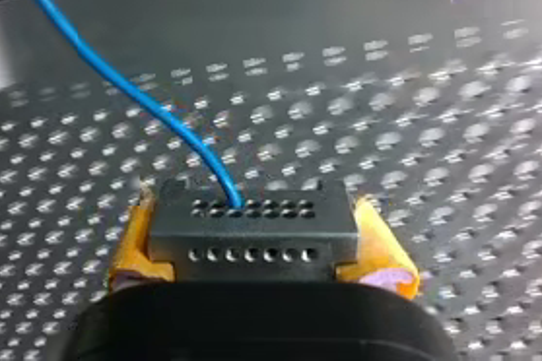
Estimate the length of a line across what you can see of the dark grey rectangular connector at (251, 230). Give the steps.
Actual size ≈ 4.0 cm
Endpoints: (150, 230), (356, 232)
Apparent size = √((356 − 150)² + (232 − 230)²) = 206 px
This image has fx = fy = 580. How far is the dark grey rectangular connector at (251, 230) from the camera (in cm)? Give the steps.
Distance from the camera = focal length × actual size ÷ apparent size = 580 × 4.0 ÷ 206 = 11.3 cm
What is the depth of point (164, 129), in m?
0.312
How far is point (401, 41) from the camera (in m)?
0.270
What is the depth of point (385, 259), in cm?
11.4
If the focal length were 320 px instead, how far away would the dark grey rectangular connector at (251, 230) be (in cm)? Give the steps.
Distance from the camera = focal length × actual size ÷ apparent size = 320 × 4.0 ÷ 206 = 6.2 cm
